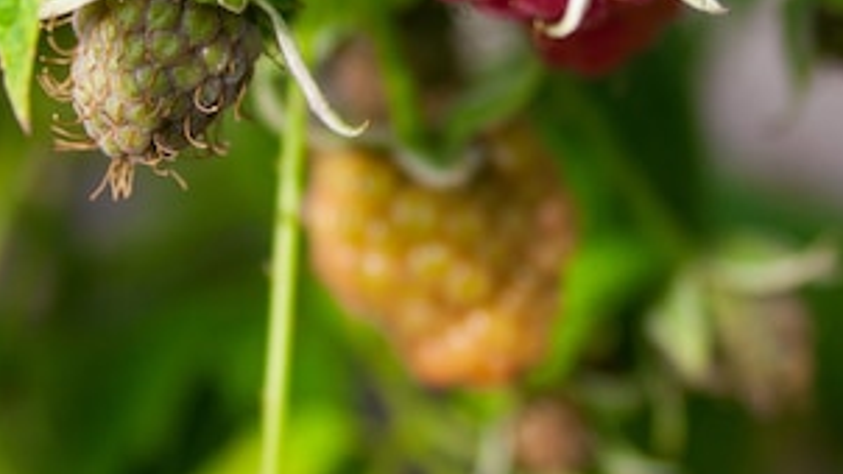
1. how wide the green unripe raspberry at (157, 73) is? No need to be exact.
In reality, the green unripe raspberry at (157, 73) is 1 centimeter wide.
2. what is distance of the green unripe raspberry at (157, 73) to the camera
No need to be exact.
The depth of the green unripe raspberry at (157, 73) is 19 centimeters.
